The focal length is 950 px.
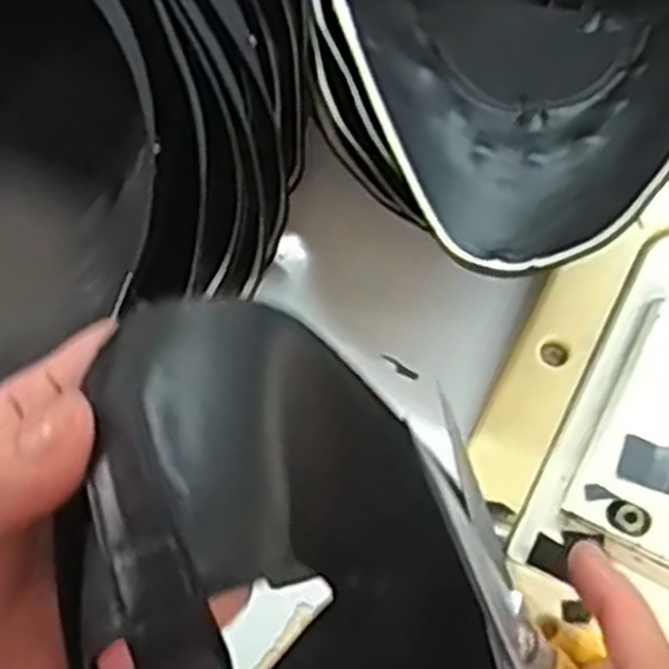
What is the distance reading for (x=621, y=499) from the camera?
373 mm

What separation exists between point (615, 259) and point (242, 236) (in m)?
0.163

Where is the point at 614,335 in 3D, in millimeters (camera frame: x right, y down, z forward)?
(118, 0, 405)

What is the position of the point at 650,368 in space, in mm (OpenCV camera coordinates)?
(128, 14, 390)

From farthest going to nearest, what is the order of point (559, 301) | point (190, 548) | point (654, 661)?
point (559, 301) > point (654, 661) > point (190, 548)

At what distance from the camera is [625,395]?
387 millimetres

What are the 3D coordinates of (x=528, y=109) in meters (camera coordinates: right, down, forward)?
(0.082, -0.096, 0.404)

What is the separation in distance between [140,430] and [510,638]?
5.20 inches

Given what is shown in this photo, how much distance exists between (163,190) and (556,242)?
153 millimetres

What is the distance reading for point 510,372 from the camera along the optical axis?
0.408m

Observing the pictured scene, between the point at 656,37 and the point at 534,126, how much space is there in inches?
2.70

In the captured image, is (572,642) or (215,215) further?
(215,215)

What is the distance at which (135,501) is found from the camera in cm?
18.5

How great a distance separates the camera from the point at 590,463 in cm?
38.1

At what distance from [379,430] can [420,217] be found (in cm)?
14.0

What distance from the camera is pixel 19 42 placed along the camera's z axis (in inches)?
15.85

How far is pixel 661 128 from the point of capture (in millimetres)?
369

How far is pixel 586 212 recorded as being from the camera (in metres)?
0.368

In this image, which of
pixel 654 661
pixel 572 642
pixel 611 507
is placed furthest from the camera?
pixel 611 507

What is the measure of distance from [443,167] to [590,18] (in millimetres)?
117

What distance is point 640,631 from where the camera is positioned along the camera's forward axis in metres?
0.268

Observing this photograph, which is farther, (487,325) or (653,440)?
(487,325)
